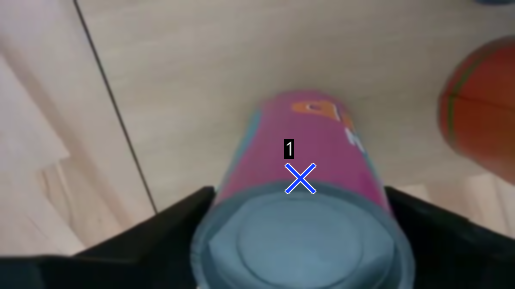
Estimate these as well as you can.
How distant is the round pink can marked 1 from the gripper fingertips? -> 1.7 inches
